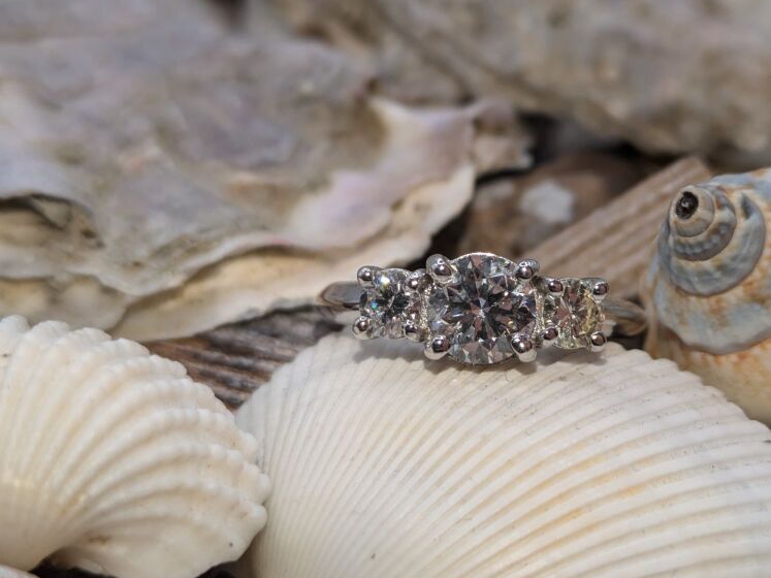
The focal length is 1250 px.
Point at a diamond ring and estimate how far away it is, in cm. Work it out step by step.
Pixel: (483, 309)
Edge pixels: (319, 299), (641, 318)
Size in the image = sqrt((641 - 319)^2 + (318 - 299)^2) = 323 px
True size ≈ 2.0 cm
Distance from the camera = focal length * true size / size in the image = 1250 * 2.0 / 323 = 7.7 cm
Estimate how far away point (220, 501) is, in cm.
7.1
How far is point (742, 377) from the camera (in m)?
0.08
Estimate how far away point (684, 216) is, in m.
0.07
